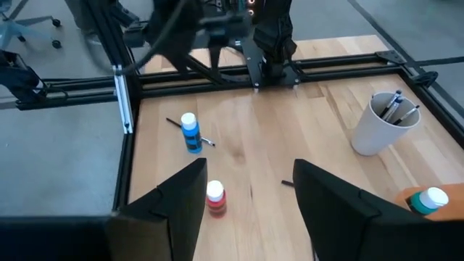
If the white cup located at (375, 133) and the red paint bottle located at (214, 188) traded places, would the red paint bottle located at (214, 188) end up to the left or right of the white cup located at (375, 133)?
a) right
b) left
Answer: a
To have a horizontal scan of the image reach the red paint bottle located at (214, 188) before the white cup located at (375, 133), should it begin at the left or right edge?
a) left
b) right
Answer: a
